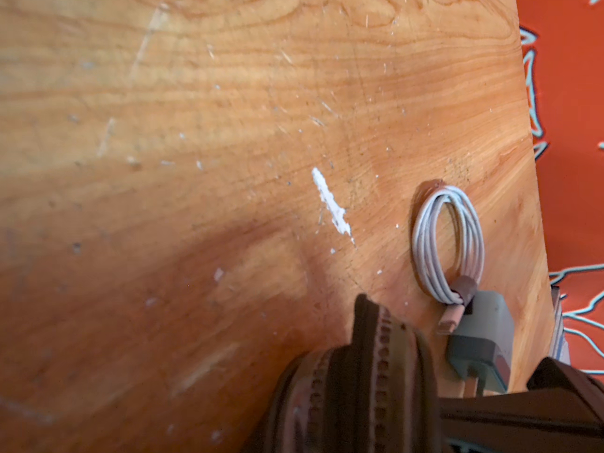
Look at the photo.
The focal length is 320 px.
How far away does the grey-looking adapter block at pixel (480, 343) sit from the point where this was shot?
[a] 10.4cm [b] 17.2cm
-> b
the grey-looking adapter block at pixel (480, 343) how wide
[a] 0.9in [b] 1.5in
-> b
